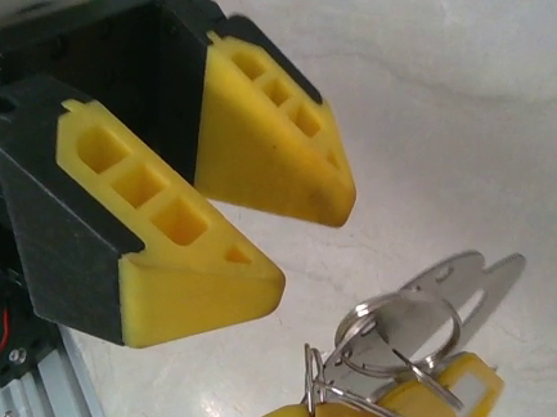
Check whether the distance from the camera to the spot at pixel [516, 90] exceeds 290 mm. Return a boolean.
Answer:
true
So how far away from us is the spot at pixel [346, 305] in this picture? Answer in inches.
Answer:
about 13.7 in
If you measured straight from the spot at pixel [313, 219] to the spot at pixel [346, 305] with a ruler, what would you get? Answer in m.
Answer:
about 0.201 m
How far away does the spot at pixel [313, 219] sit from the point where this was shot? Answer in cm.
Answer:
about 16.1 cm
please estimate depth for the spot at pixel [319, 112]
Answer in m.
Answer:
about 0.160 m
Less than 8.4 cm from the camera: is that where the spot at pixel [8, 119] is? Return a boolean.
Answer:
false
